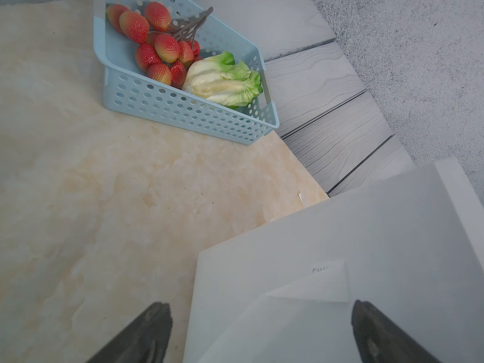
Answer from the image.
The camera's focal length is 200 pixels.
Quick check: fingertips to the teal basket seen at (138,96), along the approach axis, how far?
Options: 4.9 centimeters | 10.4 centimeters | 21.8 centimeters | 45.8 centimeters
21.8 centimeters
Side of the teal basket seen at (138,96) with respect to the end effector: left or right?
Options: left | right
left
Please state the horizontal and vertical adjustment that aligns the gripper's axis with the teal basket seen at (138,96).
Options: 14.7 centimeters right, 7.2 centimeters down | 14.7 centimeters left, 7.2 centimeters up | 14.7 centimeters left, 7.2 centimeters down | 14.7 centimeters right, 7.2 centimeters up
14.7 centimeters left, 7.2 centimeters up
